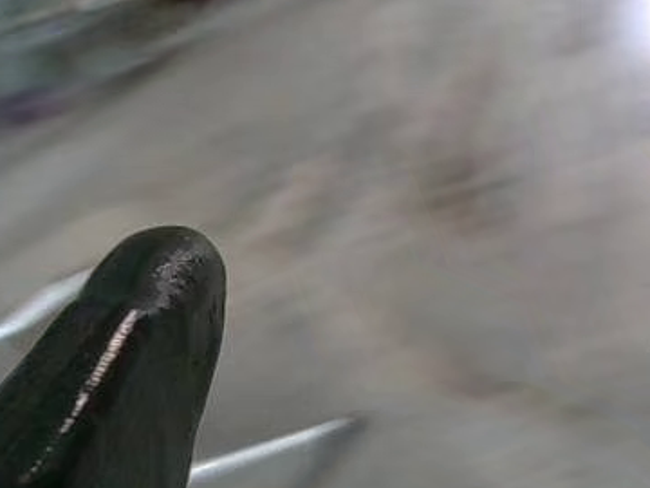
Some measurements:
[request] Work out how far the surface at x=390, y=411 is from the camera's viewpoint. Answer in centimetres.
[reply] 85.4
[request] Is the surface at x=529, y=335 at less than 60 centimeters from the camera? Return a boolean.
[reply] False
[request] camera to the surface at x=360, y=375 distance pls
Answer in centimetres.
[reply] 89.1
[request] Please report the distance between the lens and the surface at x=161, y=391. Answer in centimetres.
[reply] 7.9
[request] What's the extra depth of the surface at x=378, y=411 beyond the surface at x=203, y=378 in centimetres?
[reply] 76.2
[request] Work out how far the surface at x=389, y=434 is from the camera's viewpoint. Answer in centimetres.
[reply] 83.8
